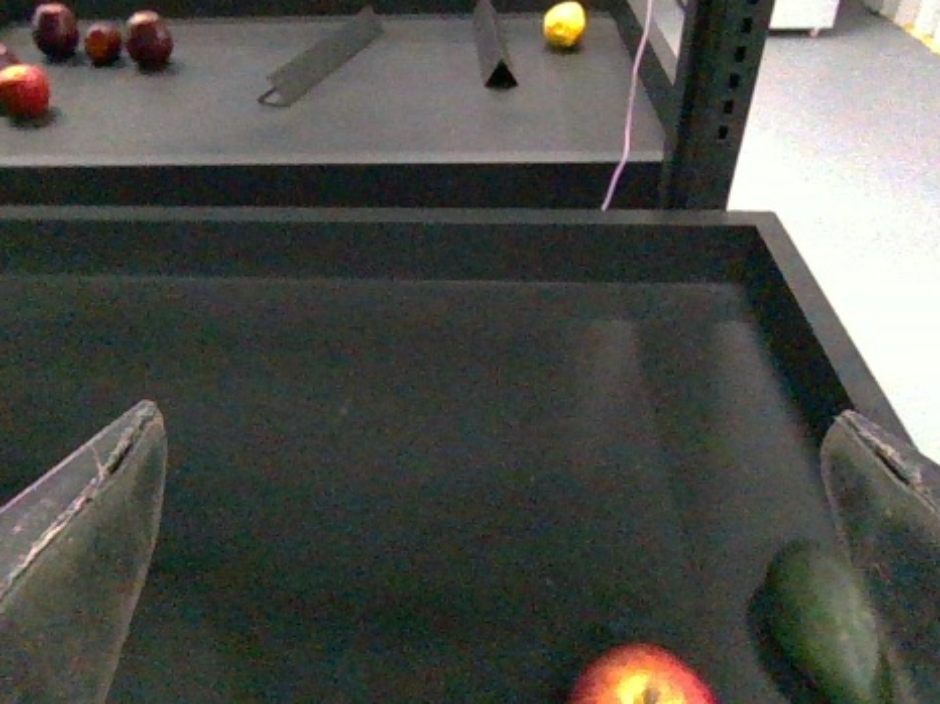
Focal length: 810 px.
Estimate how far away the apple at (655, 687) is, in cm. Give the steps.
Real size ≈ 7.2 cm
Endpoints: (573, 687), (711, 687)
Apparent size = 711 − 573 = 138 px
Depth = focal length × real size ÷ apparent size = 810 × 7.2 ÷ 138 = 42.3 cm
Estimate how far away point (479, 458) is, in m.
0.610
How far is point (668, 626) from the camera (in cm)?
48.6
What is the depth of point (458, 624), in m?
0.494
